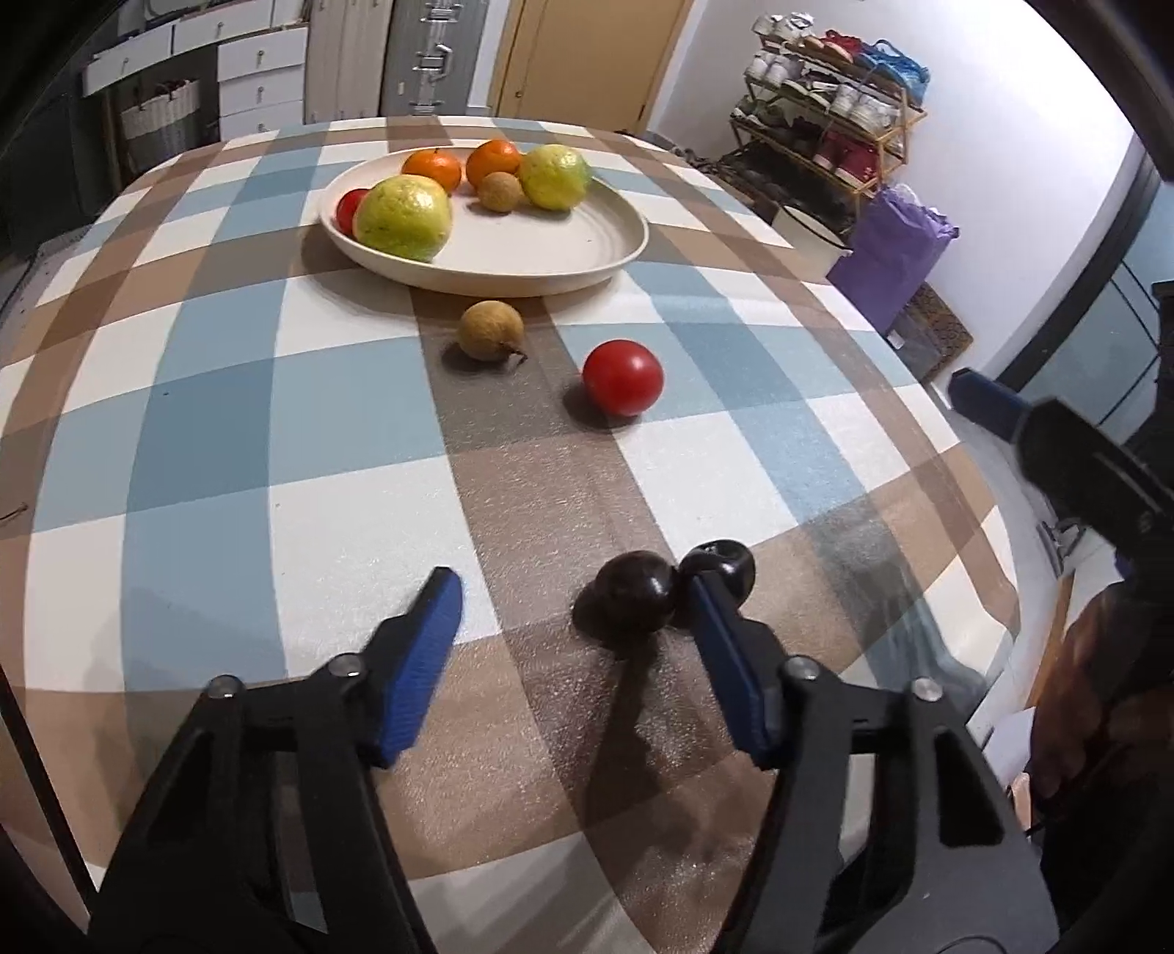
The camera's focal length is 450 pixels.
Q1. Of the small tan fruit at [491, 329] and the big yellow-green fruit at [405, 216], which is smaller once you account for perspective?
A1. The small tan fruit.

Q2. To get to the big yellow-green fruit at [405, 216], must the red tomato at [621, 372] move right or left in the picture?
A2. Left.

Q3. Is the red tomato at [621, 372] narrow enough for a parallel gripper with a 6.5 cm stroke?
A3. Yep.

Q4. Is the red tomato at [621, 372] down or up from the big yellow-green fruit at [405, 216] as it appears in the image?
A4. Down.

